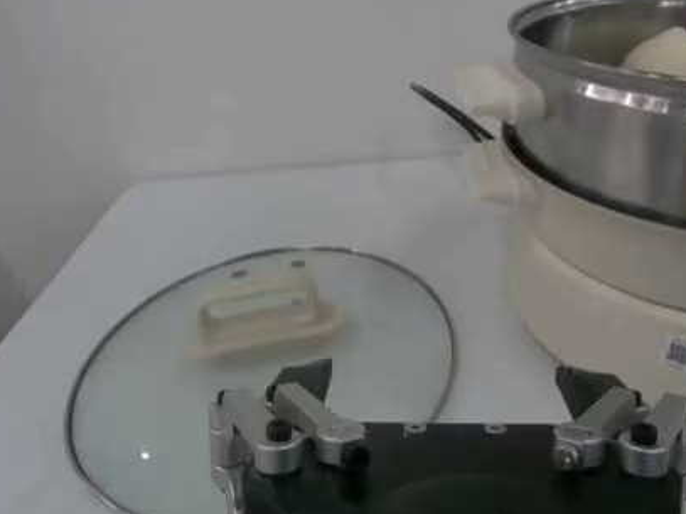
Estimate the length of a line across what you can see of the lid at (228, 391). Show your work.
True size ≈ 27.8 cm
Opposite edges: (80, 473), (425, 283)
Size in the image = sqrt((425 - 80)^2 + (473 - 283)^2) = 394 px
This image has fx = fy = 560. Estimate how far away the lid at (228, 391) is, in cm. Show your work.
Depth = focal length * true size / size in the image = 560 * 27.8 / 394 = 39.5 cm
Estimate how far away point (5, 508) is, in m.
0.327
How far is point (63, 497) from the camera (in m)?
0.329
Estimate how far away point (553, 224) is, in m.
0.337
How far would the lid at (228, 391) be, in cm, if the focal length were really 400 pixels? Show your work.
Depth = focal length * true size / size in the image = 400 * 27.8 / 394 = 28.2 cm
